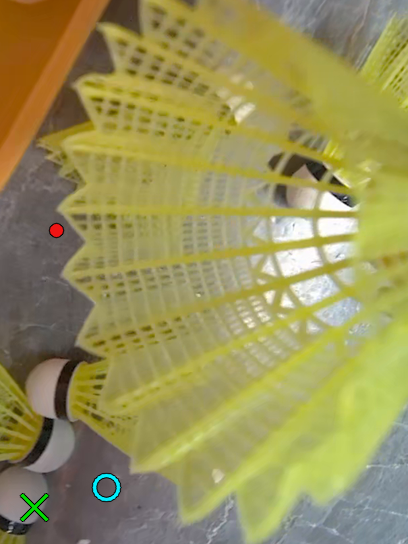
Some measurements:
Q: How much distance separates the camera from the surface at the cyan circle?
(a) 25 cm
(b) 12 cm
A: a
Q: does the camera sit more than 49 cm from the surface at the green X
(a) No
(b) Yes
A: a
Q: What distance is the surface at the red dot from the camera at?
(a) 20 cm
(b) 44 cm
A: a
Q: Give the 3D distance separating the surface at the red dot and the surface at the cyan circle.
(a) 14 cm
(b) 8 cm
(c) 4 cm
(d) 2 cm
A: a
